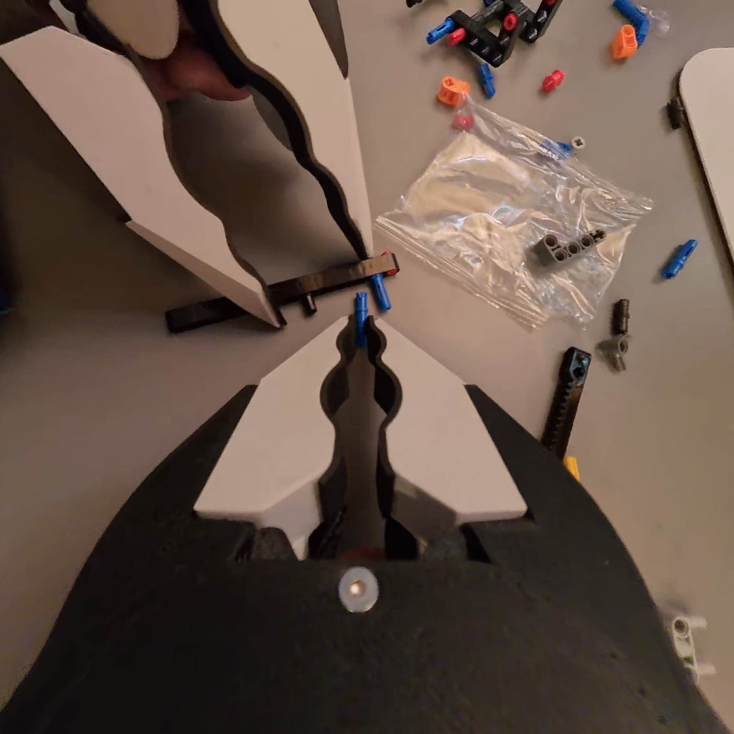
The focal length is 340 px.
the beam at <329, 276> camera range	0.150 metres
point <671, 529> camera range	0.153 metres
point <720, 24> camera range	0.197 metres
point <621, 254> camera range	0.169 metres
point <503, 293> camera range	0.162 metres
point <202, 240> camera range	0.109 metres
